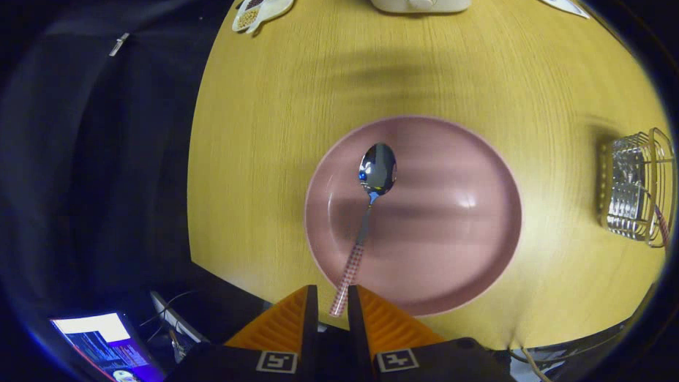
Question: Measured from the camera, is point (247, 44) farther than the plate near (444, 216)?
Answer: yep

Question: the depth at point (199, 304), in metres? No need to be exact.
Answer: 0.74 metres

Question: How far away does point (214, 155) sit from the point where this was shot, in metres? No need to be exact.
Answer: 0.36 metres

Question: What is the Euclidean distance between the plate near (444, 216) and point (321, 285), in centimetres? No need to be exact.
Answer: 18 centimetres

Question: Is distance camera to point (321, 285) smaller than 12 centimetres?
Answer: nope

